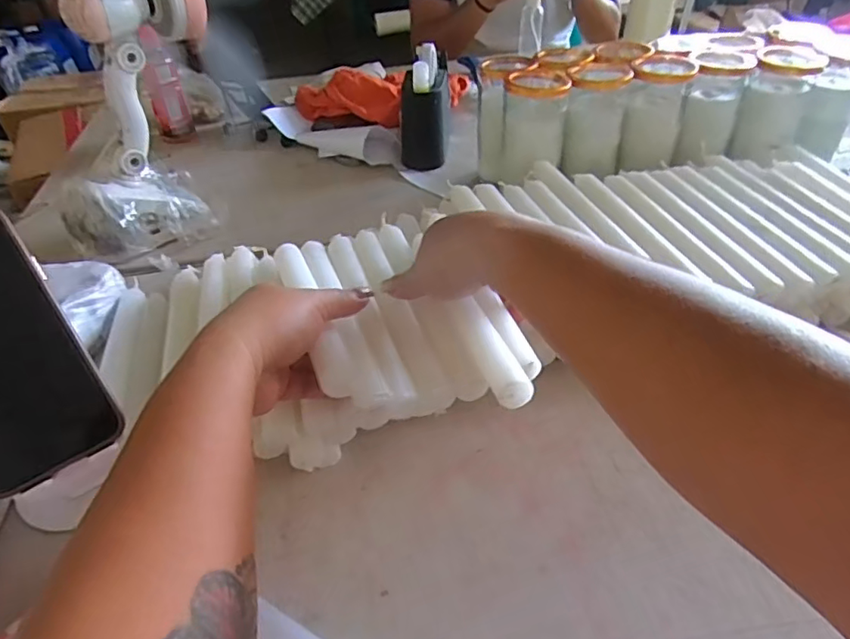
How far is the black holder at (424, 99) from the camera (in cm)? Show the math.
Endpoints: (424, 42), (424, 171)
Actual span ≈ 17.4 cm
Span in pixels = 171 − 42 = 129 px
Focal length ≈ 560 px
Distance from the camera = focal length × actual span ÷ span in pixels = 560 × 17.4 ÷ 129 = 75.5 cm
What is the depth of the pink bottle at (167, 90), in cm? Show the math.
Endpoints: (146, 25), (180, 142)
Actual span ≈ 17.8 cm
Span in pixels = √((180 − 146)² + (142 − 25)²) = 122 px
Distance from the camera = focal length × actual span ÷ span in pixels = 560 × 17.8 ÷ 122 = 81.7 cm
